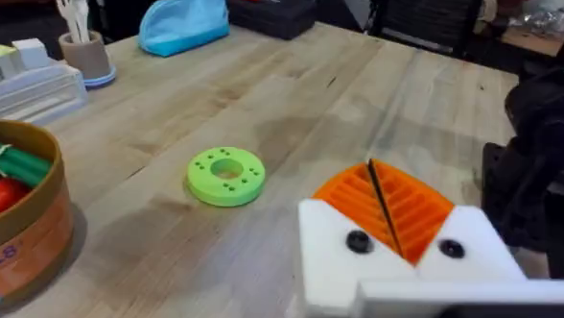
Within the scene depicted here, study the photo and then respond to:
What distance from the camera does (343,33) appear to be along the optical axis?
912 millimetres

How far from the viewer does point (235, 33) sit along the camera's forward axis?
0.814 m

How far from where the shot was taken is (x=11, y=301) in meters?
0.264

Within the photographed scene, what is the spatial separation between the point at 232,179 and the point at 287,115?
0.589ft

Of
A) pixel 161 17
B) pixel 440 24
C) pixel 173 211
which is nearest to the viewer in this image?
pixel 173 211

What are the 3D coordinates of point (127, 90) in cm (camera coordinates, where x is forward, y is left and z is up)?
(55.1, 24.5, 10.8)

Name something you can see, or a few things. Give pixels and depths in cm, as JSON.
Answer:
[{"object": "blue pouch", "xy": [184, 22], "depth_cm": 68.7}]

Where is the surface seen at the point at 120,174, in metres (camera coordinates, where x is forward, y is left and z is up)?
(0.403, 0.186, -0.018)

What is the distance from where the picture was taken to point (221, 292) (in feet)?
0.993

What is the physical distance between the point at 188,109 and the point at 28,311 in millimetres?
330

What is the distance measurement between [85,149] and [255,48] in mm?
441

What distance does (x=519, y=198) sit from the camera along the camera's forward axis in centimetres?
37.0

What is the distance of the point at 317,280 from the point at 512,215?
0.372m

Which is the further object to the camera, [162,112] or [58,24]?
[58,24]

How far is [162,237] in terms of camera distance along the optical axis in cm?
34.1

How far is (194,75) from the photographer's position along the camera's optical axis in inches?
24.45

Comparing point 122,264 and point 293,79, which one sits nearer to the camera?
point 122,264

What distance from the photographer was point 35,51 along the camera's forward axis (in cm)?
45.8
